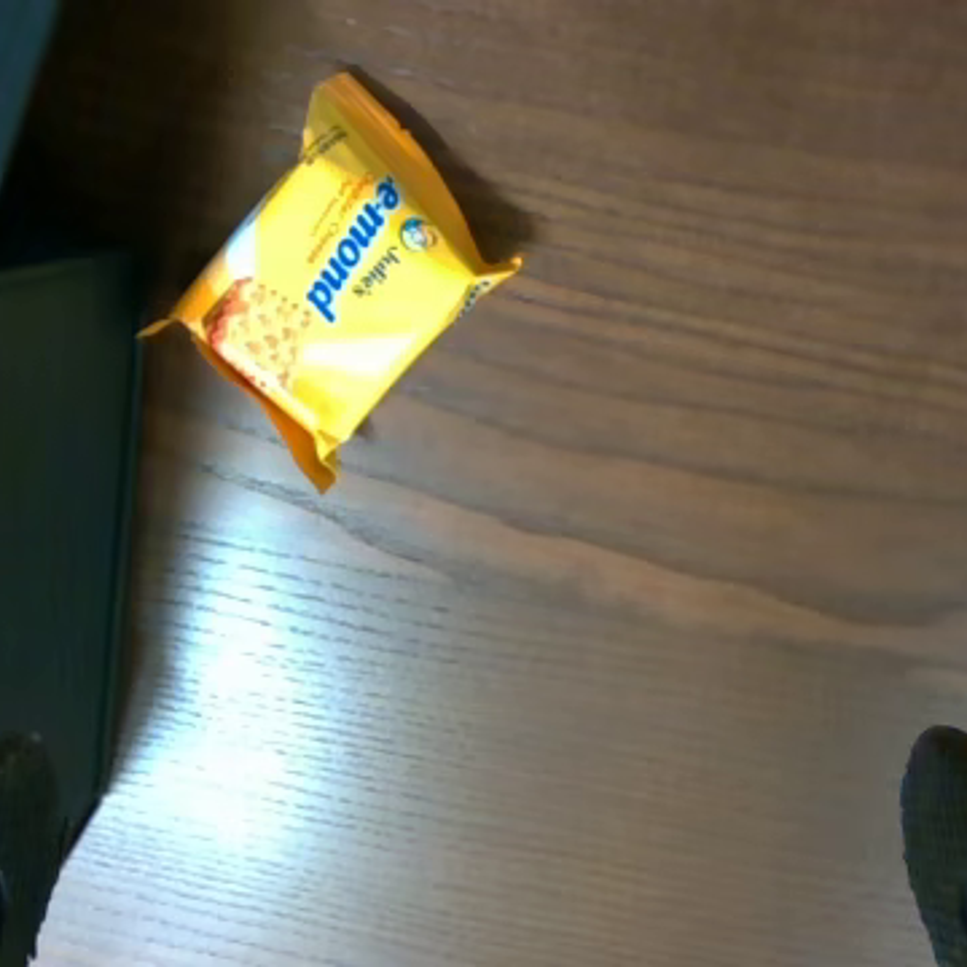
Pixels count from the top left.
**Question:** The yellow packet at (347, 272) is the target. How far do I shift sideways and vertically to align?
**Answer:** Approximately 2.8 centimetres to the left and 3.2 centimetres up.

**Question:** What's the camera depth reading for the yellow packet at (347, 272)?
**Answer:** It's 19.8 centimetres away.

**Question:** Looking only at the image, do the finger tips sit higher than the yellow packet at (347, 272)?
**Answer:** No.

